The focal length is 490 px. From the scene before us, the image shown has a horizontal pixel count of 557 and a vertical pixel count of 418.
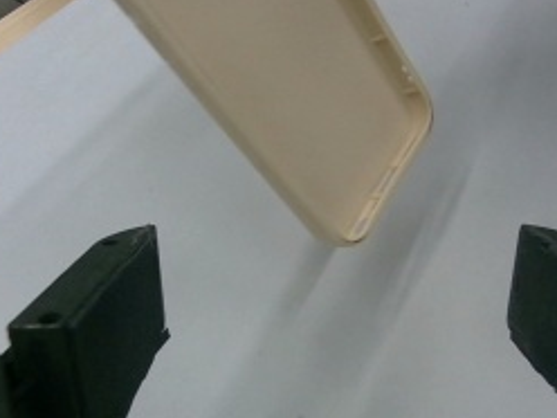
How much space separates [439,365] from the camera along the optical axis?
0.617ft

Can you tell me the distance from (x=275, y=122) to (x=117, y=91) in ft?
0.719

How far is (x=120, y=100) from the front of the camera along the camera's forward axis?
34.2 cm

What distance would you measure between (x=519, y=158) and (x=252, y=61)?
0.164m

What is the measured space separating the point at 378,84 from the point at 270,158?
0.230 ft

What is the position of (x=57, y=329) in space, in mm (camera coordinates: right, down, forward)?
(-29, 16, 65)

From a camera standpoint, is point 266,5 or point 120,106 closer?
point 266,5

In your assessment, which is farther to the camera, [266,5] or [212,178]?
[212,178]

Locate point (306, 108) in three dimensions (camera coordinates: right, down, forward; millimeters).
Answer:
(10, -37, 180)

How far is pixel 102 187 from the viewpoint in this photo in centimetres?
28.5

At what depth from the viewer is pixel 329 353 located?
19.8 cm

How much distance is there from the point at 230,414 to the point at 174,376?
3.0 centimetres

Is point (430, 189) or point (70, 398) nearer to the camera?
point (70, 398)

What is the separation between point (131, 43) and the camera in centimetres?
39.1

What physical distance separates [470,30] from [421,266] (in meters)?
0.201

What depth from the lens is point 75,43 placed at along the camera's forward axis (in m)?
0.406

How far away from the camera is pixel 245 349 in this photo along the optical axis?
20.4 cm

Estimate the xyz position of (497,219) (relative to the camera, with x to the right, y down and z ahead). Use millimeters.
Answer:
(105, 5, 230)

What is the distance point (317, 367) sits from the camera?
19.5cm

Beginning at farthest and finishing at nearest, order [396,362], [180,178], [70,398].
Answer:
[180,178] > [396,362] > [70,398]

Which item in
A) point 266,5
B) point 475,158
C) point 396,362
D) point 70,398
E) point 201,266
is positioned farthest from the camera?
point 475,158

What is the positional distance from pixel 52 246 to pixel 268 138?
155mm

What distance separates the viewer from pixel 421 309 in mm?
205
